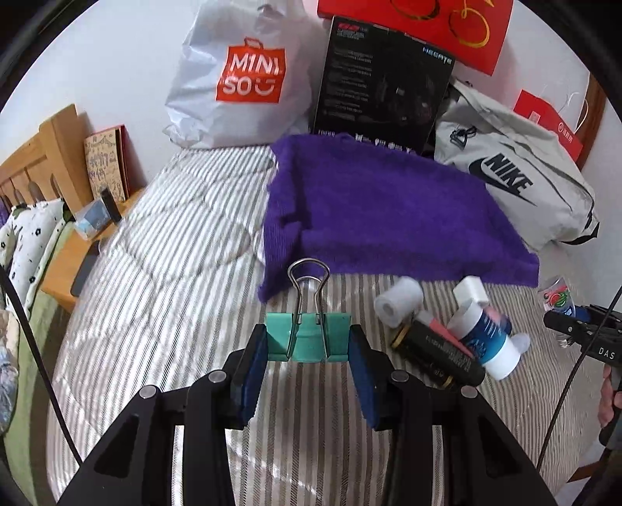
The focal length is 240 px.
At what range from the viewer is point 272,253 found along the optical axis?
158mm

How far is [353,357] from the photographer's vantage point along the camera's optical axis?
102mm

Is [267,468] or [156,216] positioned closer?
[267,468]

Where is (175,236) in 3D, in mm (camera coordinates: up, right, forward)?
(34, -132, 212)

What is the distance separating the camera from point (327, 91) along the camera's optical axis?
0.986ft

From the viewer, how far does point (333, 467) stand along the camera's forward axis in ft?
0.370

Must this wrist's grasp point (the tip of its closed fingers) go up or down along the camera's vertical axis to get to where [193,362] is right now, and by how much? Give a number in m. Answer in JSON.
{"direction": "down", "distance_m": 0.030}

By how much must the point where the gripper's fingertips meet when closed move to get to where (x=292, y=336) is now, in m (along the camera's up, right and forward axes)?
(0.002, -0.007, -0.016)

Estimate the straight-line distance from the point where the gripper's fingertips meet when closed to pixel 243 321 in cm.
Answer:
6.2

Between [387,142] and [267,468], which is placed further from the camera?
[387,142]

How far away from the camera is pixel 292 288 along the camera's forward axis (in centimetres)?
19.3

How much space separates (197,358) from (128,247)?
0.482 ft

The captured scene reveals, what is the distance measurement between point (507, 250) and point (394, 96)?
0.296 meters

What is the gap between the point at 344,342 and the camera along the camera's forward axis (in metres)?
0.115

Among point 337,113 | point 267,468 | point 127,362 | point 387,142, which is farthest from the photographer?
point 387,142

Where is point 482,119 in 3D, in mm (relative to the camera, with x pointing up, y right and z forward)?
(263, 305, 268)

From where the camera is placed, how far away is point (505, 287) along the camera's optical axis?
0.224 m

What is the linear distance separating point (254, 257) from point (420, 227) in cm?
19.0

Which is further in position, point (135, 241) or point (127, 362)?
point (135, 241)

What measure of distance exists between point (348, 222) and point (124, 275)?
0.758ft

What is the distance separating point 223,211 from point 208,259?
66 mm

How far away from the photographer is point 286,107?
0.928 feet

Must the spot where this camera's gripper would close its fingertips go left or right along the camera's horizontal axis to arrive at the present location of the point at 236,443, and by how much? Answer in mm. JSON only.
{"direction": "left", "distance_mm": 44}

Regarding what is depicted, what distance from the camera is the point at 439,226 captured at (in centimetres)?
26.4

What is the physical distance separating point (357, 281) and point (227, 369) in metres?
0.146

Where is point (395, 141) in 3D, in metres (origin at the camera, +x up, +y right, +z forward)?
(0.232, 0.157, 0.363)

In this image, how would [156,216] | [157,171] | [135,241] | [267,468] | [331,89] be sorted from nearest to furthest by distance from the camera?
[267,468]
[135,241]
[156,216]
[331,89]
[157,171]
